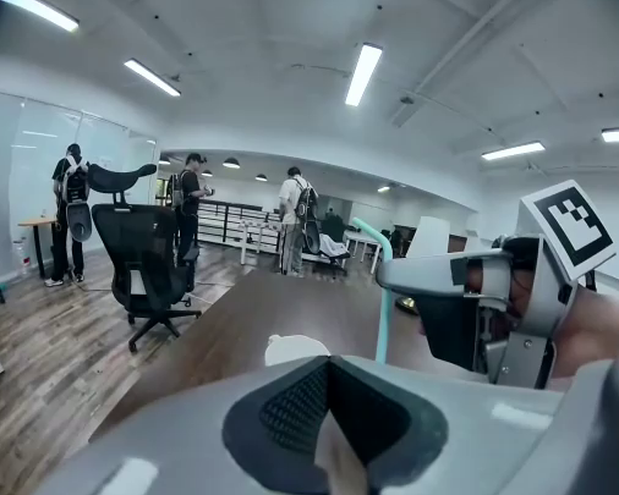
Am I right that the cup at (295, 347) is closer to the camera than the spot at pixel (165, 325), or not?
yes
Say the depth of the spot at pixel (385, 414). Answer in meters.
0.052 m, roughly.
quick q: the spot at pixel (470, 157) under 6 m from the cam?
yes
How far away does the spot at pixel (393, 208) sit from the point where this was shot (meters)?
I'd say 4.800 m.
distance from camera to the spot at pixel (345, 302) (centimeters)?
Roughly 64.6 cm from the viewpoint.
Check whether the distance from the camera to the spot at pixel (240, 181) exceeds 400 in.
no
